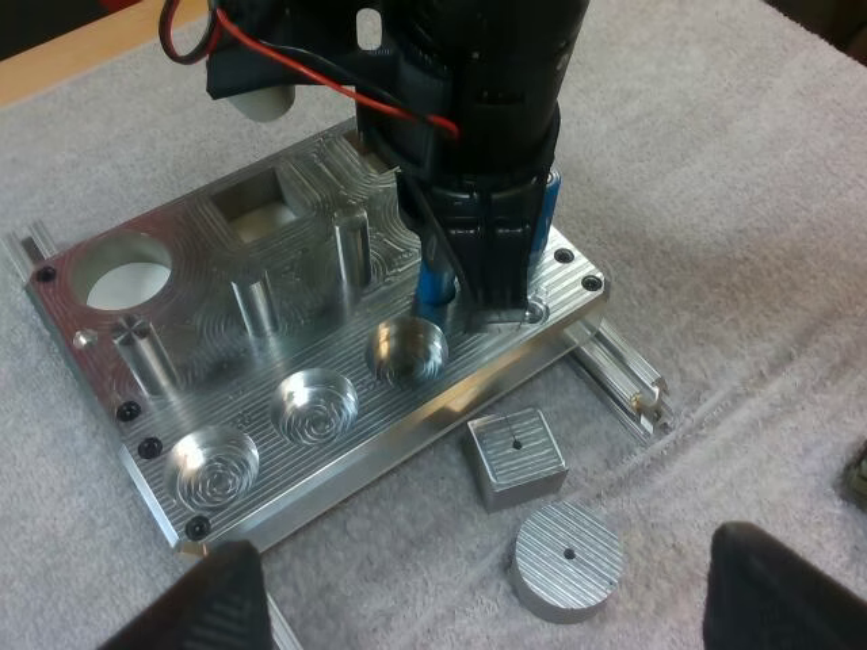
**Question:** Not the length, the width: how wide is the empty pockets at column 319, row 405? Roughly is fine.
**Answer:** 4 centimetres

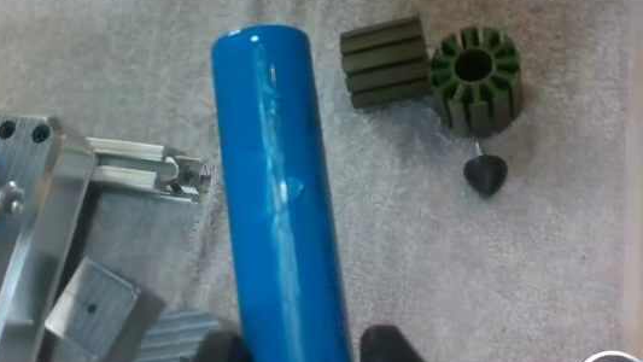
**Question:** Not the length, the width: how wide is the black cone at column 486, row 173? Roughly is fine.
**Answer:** 2 centimetres

